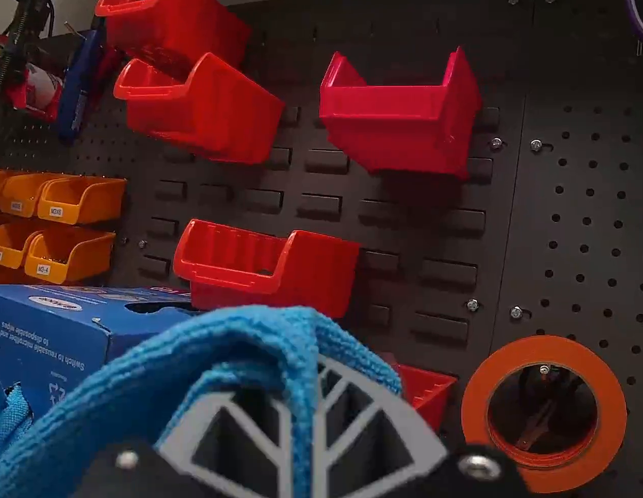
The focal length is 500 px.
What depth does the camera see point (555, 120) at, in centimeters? 43.6 centimeters
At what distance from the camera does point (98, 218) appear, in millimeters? 619 millimeters
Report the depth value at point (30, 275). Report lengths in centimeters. 67.0 centimeters
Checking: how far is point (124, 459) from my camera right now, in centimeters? 6.8 centimeters
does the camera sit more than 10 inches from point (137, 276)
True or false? true
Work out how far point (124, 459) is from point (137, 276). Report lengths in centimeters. 60.2 centimeters
